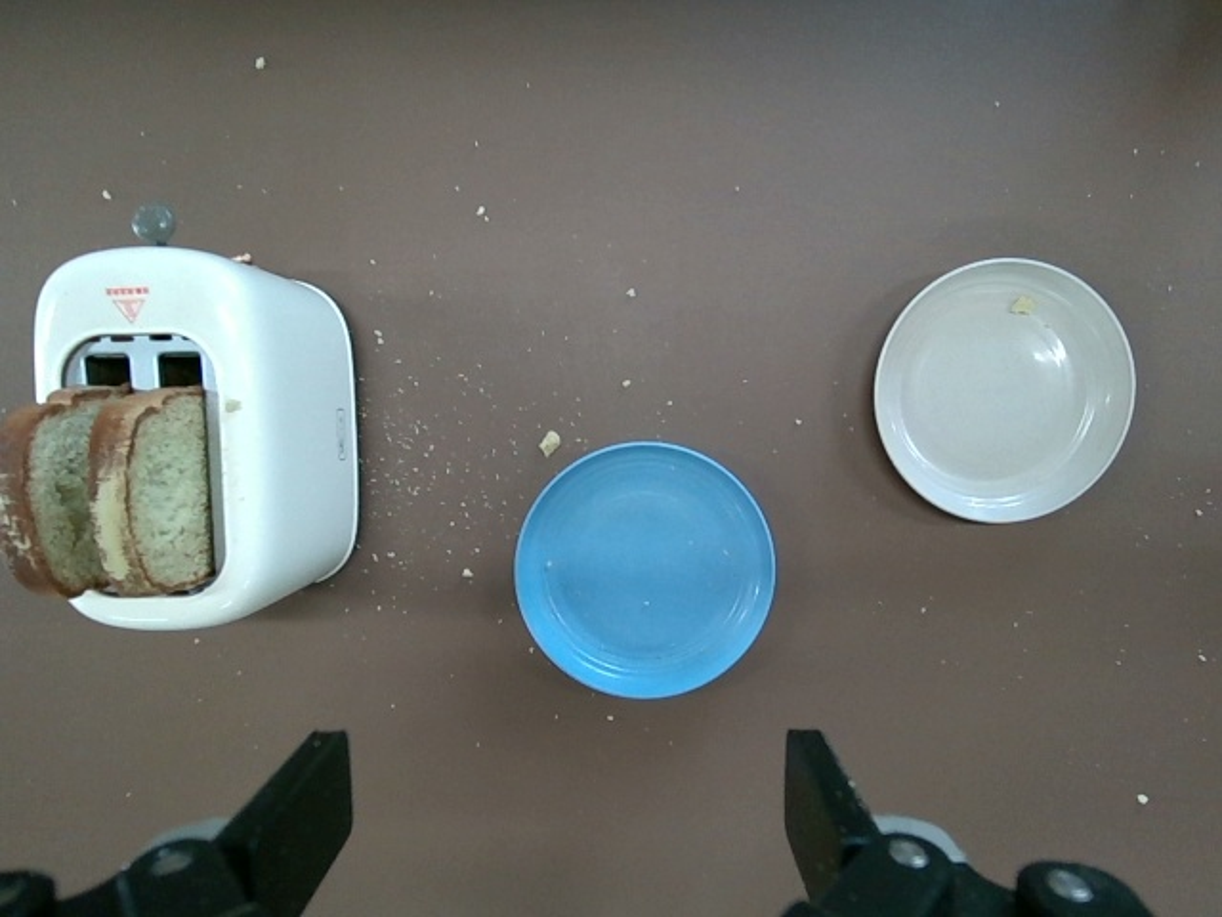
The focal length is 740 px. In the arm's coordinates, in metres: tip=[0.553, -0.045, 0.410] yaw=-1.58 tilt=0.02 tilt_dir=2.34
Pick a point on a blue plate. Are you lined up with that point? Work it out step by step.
Blue plate: pixel (646, 562)
Going straight down, the gripper lands at: (612, 493)
Gap right in the image ≈ 0.026 m
Gap up in the image ≈ -0.056 m
Image right, in the arm's axes = (cos(yaw), sin(yaw)) = (cos(-1.58), sin(-1.58)) = (-0.009, -1.000)
Image up, in the arm's axes = (-sin(yaw), cos(yaw)) = (1.000, -0.009)
Move = gap right × image right + gap up × image up = 0.026 × (-0.009, -1.000) + (-0.056) × (1.000, -0.009) = (-0.056, -0.025) m
New position = tip + move = (0.553, -0.045) + (-0.056, -0.025) = (0.497, -0.070) m
Length of the move = √((-0.056)² + (-0.025)²) = 0.061 m
Lined up (within 0.02 m)? 0.061 ≥ 0.02, so no
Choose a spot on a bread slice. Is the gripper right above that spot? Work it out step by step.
Bread slice: pixel (149, 505)
Going straight down, the gripper lands at: (612, 493)
Gap right in the image ≈ -0.229 m
Gap up in the image ≈ 0.027 m
Image right, in the arm's axes = (cos(yaw), sin(yaw)) = (cos(-1.58), sin(-1.58)) = (-0.009, -1.000)
Image up, in the arm's axes = (-sin(yaw), cos(yaw)) = (1.000, -0.009)
Move = gap right × image right + gap up × image up = -0.229 × (-0.009, -1.000) + 0.027 × (1.000, -0.009) = (0.029, 0.229) m
New position = tip + move = (0.553, -0.045) + (0.029, 0.229) = (0.582, 0.184) m
Length of the move = √(0.029² + 0.229²) = 0.231 m
Lined up (within 0.02 m)? 0.231 ≥ 0.02, so no
